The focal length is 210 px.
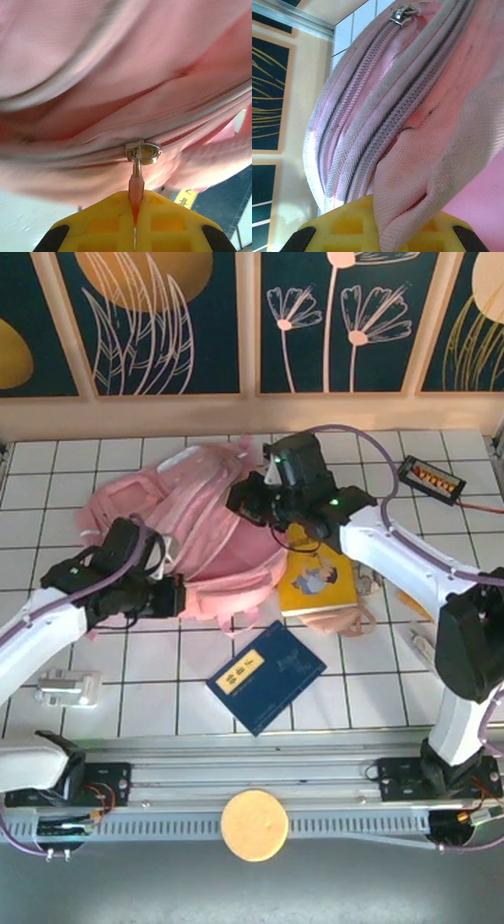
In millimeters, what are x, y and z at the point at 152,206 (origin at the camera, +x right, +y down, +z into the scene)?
(10, 30, 77)

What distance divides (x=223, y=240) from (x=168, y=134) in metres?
0.05

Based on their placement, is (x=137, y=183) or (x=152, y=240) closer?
(x=152, y=240)

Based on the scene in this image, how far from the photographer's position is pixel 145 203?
0.08 metres

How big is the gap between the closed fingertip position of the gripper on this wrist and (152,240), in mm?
37

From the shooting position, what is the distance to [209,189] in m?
0.26

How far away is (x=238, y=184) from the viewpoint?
28.3 centimetres

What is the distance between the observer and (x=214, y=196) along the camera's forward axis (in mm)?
268

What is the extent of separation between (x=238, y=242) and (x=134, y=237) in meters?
0.31

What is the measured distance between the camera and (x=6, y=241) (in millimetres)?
197

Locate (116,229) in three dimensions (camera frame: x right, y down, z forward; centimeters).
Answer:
(-0.3, 3.4, 6.8)

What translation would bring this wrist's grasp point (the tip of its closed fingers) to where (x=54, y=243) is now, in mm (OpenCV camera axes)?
(-22, -3, -38)

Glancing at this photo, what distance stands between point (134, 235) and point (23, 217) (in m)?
0.18

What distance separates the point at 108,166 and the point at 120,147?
0.46 inches

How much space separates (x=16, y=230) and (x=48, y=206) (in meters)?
0.04

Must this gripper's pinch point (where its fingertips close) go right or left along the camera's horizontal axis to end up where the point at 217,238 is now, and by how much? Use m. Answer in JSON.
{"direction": "right", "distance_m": 0.024}

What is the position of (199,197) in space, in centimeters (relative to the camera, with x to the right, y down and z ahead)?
(9.2, 8.9, 25.7)

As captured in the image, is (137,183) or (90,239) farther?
(137,183)

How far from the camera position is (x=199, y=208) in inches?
10.10

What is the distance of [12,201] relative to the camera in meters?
0.20

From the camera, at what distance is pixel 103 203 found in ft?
0.26

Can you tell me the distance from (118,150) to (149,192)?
0.076 feet

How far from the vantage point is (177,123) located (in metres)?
0.10
